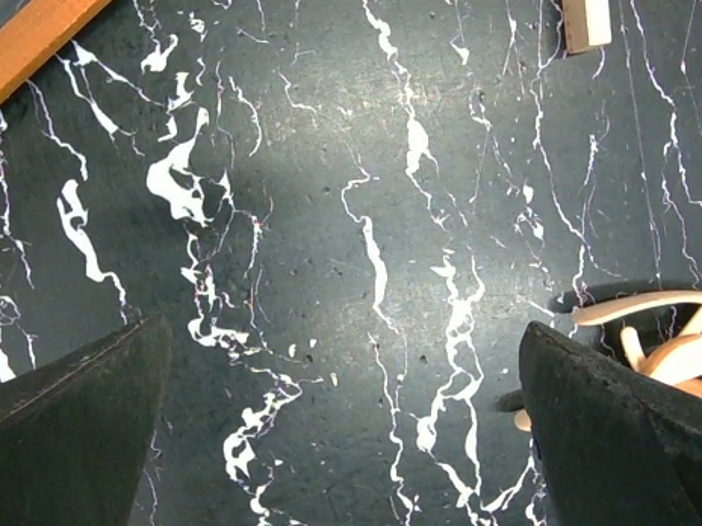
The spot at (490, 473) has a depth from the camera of 35.1 centimeters.
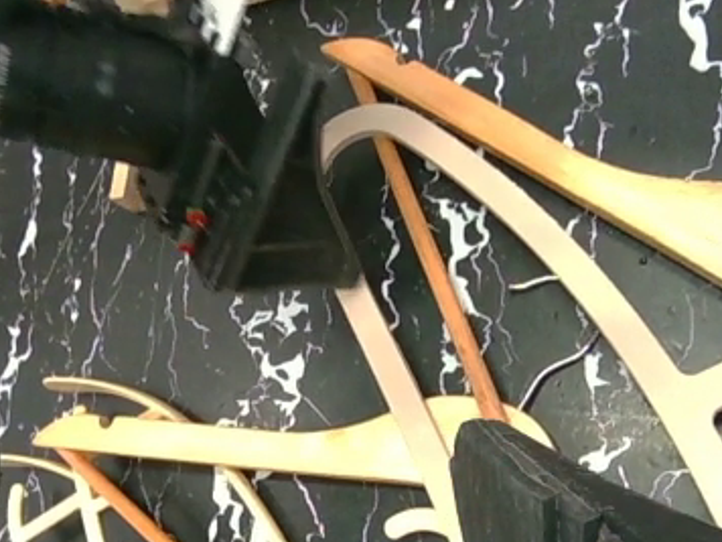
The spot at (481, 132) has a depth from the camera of 40.4 centimeters.
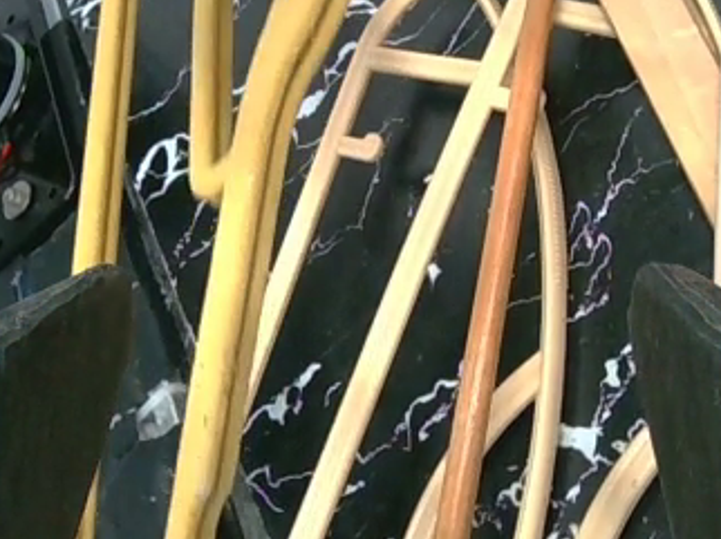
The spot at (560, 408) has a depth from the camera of 24.9 centimeters.
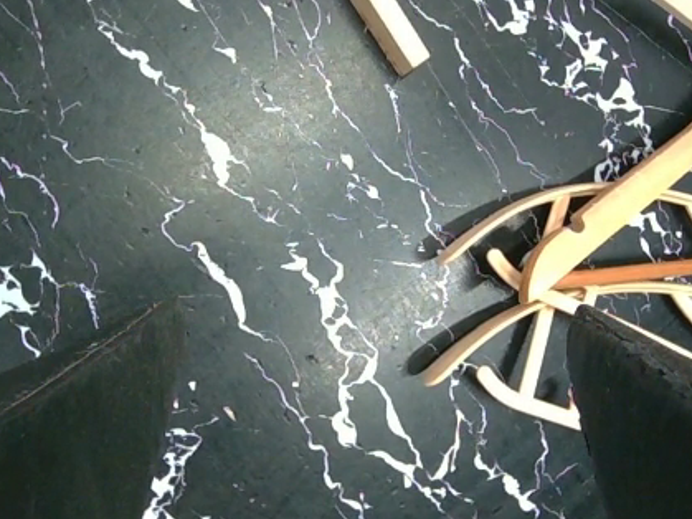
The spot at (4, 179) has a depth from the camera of 31.5 centimeters.
